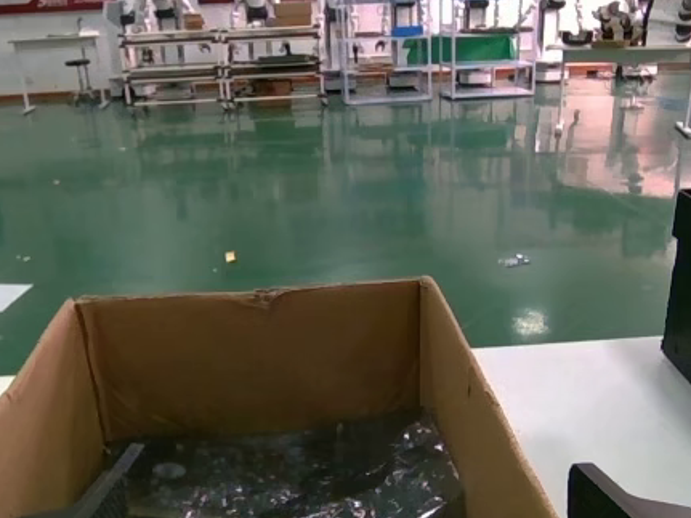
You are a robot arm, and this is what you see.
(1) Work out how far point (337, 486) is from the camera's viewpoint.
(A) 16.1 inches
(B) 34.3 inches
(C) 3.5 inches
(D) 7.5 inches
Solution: A
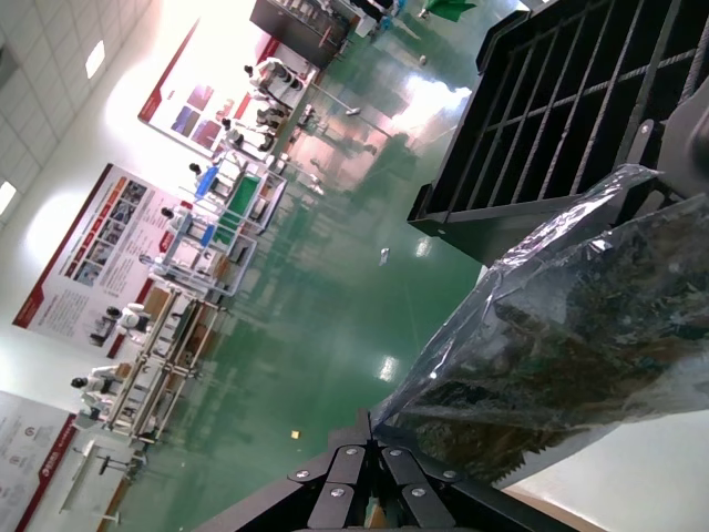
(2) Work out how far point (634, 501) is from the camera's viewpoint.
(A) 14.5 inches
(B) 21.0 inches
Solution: A
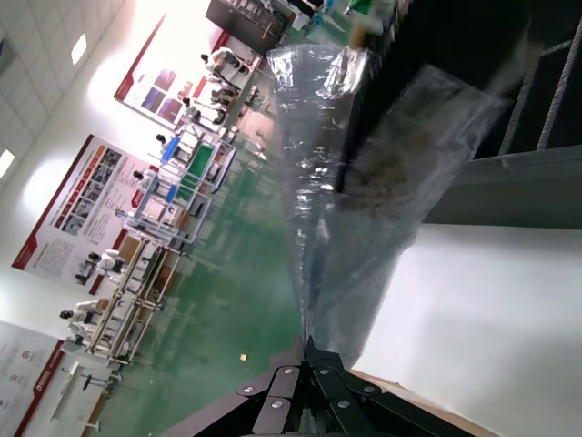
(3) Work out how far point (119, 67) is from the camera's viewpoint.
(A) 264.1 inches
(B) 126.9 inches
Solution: A
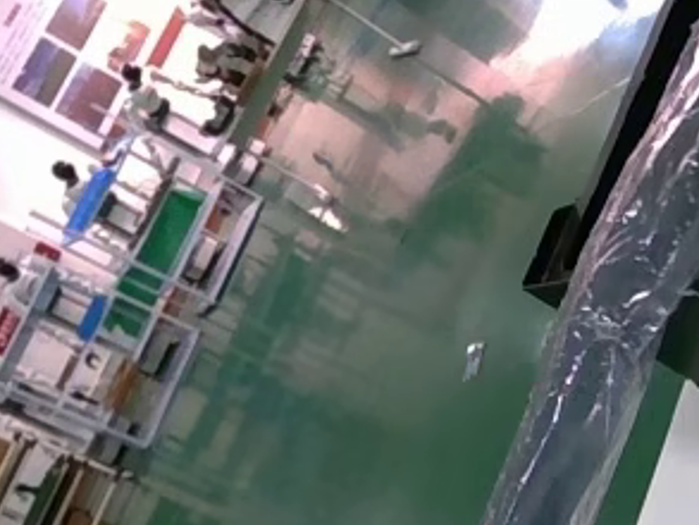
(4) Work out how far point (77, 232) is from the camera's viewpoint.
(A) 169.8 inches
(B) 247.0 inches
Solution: B
